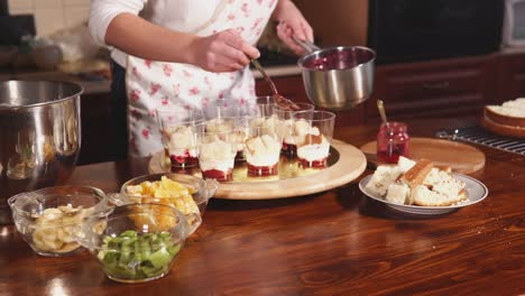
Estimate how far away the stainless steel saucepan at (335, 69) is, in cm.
174.8
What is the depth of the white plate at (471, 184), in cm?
137.4
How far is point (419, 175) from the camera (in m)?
1.362
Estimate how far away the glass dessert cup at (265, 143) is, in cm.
147.0
